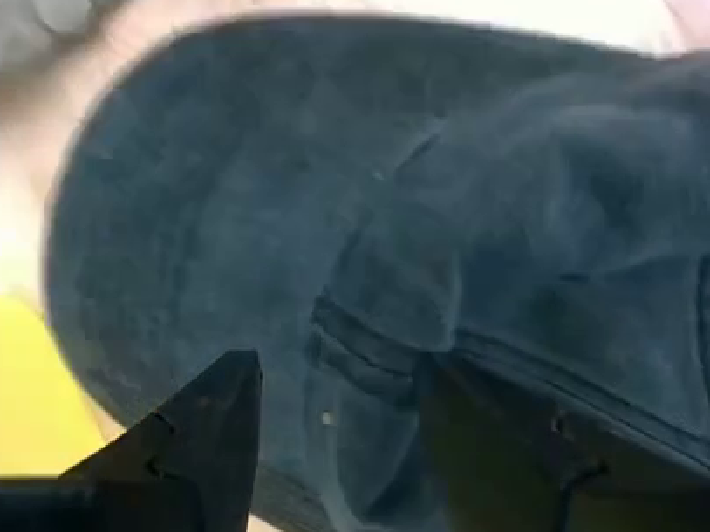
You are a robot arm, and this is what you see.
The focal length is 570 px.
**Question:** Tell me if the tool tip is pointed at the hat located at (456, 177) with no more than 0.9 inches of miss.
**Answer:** no

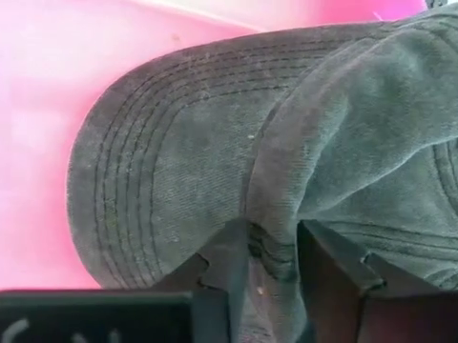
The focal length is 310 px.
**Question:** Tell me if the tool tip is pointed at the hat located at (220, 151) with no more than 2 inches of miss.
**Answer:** yes

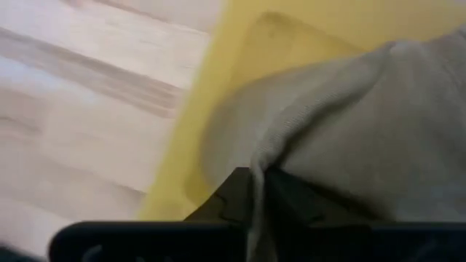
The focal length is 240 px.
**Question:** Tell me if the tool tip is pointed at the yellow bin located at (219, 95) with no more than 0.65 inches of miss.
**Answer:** no

